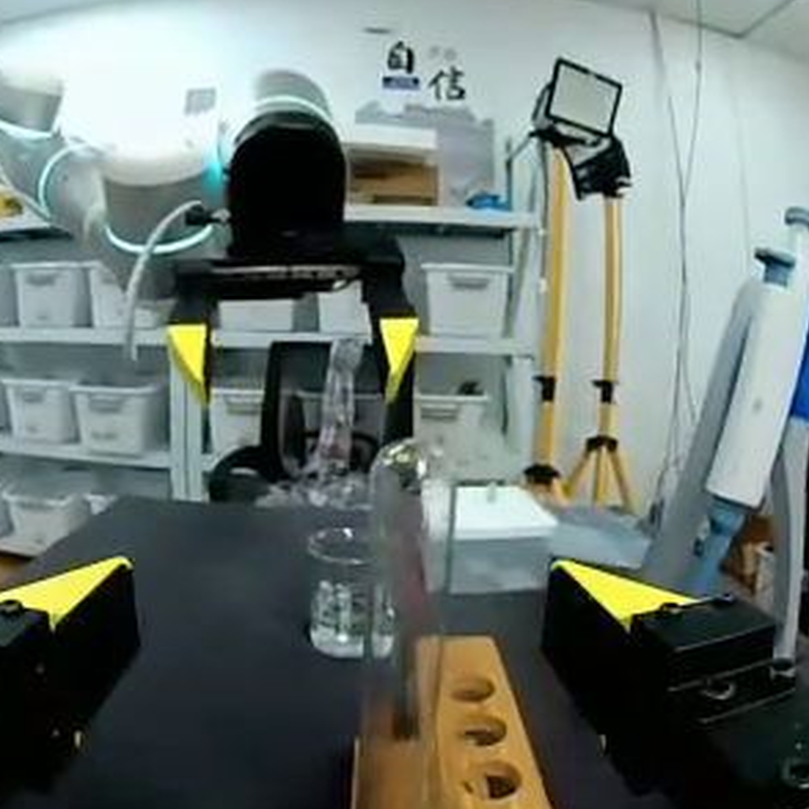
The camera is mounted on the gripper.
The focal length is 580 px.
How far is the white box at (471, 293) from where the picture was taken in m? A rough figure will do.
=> 1.8
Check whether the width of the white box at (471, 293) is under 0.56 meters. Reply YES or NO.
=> YES
